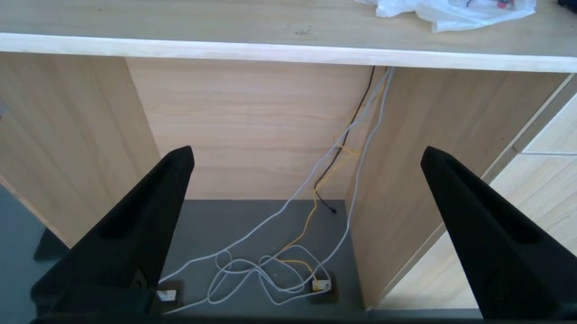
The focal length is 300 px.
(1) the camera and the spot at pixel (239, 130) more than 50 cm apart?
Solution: yes
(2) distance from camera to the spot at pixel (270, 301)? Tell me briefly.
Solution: Approximately 104.3 cm.
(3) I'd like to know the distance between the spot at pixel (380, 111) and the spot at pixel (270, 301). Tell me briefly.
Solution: Just about 73.2 cm.
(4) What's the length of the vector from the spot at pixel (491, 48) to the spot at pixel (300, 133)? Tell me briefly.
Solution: Straight line: 73.8 cm.
